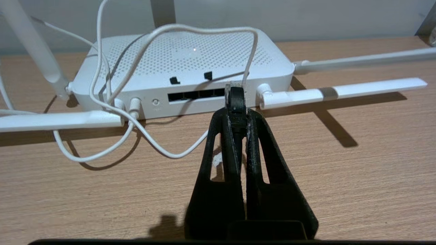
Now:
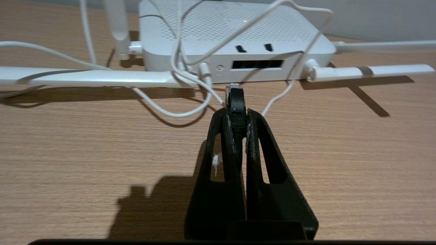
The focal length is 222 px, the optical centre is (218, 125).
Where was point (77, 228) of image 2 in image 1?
out of view
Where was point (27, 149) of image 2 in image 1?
out of view
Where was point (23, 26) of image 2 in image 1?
out of view
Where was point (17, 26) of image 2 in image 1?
out of view
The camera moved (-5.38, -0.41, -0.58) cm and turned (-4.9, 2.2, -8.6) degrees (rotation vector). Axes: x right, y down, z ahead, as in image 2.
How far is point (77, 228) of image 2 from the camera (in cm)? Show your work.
Match in image 1: out of view, so can't triangulate
Depth ≈ 13.2 cm
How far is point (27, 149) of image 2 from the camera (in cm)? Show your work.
Match in image 1: out of view, so can't triangulate
Depth ≈ 16.3 cm
